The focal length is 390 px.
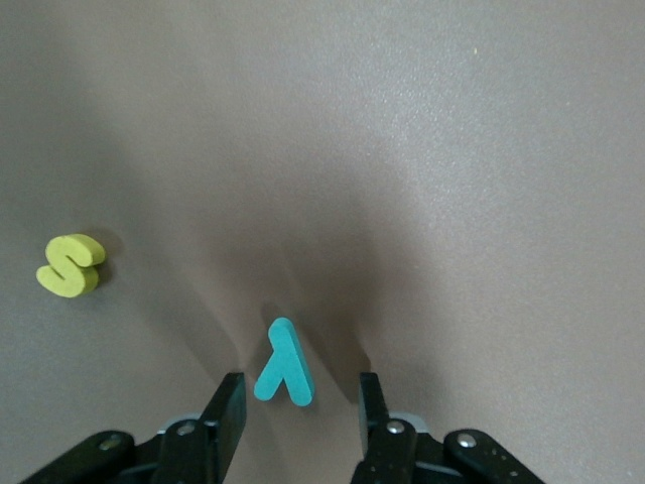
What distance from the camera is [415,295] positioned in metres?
0.15

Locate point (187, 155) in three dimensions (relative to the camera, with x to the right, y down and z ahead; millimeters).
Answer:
(-53, -35, 150)

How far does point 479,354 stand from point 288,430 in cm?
8.5

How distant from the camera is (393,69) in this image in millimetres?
139

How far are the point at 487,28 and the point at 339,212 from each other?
0.270 feet

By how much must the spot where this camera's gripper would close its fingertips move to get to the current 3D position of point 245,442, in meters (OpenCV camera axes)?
(-0.024, 0.023, 0.004)

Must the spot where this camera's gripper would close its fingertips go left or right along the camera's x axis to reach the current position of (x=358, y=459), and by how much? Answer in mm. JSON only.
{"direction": "right", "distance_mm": 24}

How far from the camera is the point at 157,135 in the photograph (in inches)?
5.87

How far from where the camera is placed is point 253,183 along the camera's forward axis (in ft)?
0.49

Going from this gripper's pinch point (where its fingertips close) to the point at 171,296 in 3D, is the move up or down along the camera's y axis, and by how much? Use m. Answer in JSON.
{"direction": "up", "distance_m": 0.042}

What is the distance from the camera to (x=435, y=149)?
143 mm

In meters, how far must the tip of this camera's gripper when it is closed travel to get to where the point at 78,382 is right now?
0.10

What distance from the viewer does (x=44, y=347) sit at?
168mm

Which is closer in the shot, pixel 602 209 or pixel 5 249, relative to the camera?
pixel 602 209

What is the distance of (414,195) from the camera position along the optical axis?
0.479 feet

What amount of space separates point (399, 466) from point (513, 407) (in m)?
0.09

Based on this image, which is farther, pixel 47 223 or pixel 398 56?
pixel 47 223

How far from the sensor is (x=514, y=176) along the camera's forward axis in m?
0.14

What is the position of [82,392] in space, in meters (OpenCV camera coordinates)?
(-0.107, 0.064, 0.170)

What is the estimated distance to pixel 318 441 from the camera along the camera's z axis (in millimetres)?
166

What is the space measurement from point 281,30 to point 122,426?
17.7 cm

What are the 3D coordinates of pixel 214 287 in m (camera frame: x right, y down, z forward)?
(-0.045, 0.017, 0.158)

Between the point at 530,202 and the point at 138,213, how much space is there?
0.15 meters

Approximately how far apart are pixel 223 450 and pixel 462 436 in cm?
7.6
